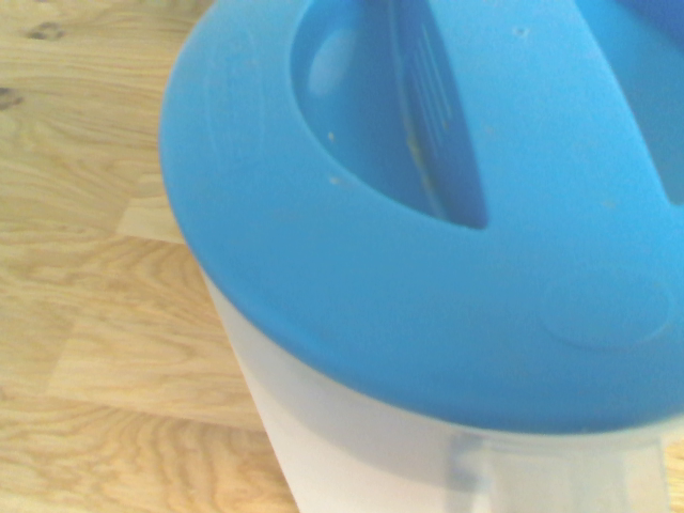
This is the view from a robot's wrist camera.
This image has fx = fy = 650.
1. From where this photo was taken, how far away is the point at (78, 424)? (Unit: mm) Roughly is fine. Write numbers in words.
Three hundred nineteen millimetres.
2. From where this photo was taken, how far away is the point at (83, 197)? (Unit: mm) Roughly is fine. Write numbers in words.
Three hundred ninety-three millimetres.
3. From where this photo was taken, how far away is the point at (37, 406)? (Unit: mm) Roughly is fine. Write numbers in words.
Three hundred twenty-four millimetres.
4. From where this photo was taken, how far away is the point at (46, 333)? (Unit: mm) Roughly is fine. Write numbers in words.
Three hundred forty-five millimetres.
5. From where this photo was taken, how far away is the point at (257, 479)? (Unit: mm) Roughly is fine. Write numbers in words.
Three hundred six millimetres.
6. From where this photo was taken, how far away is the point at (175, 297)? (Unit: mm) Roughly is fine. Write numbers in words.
Three hundred fifty-seven millimetres.
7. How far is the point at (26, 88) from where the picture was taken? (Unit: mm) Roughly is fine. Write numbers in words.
Four hundred forty millimetres.
